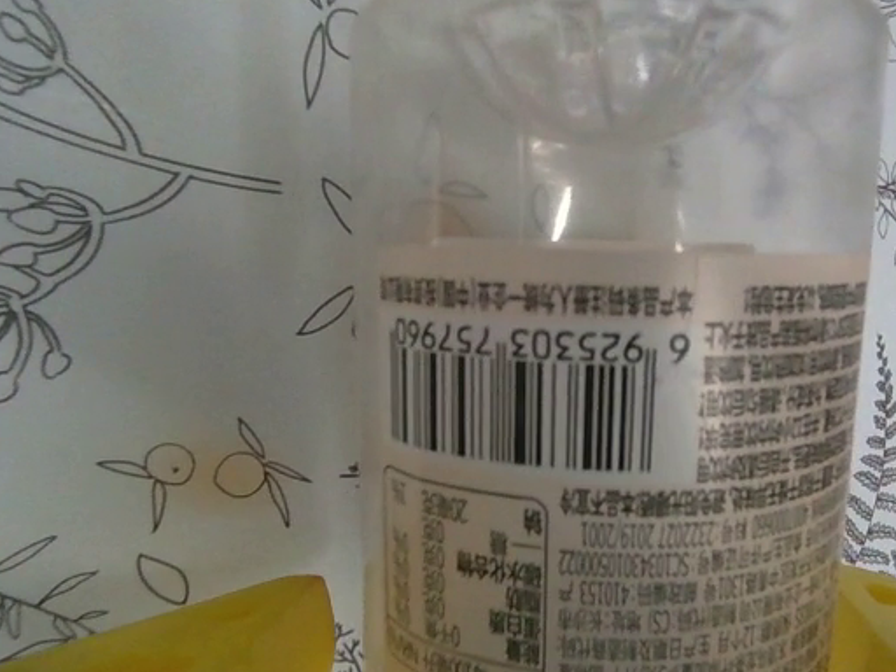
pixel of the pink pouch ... not in view
